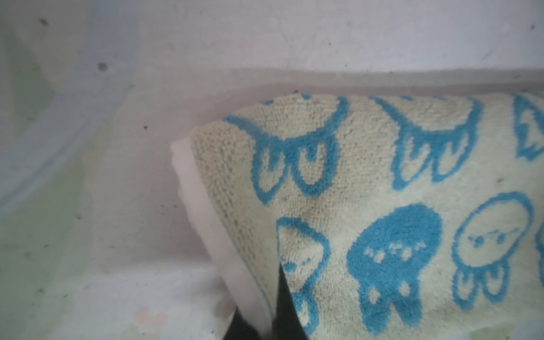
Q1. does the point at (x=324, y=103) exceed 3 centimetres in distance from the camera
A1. Yes.

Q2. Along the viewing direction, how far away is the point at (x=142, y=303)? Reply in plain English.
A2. The photo places the point at (x=142, y=303) at a depth of 10 centimetres.

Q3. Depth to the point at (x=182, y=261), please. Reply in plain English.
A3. The scene depth at the point at (x=182, y=261) is 10 centimetres.

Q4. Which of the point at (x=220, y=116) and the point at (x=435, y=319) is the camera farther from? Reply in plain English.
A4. In terms of distance to the camera, between the point at (x=220, y=116) and the point at (x=435, y=319) the larger belongs to the point at (x=435, y=319).

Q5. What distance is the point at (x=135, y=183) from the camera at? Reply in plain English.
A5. The range from the camera to the point at (x=135, y=183) is 8 centimetres.

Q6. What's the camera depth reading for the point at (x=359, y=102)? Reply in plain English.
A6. From the viewpoint of this photo, the point at (x=359, y=102) is 8 centimetres away.

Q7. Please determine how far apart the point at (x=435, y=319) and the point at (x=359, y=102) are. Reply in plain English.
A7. The 3D distance between the point at (x=435, y=319) and the point at (x=359, y=102) comes to 12 centimetres.

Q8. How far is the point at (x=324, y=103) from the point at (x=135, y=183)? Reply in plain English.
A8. The direct distance between the point at (x=324, y=103) and the point at (x=135, y=183) works out to 8 centimetres.

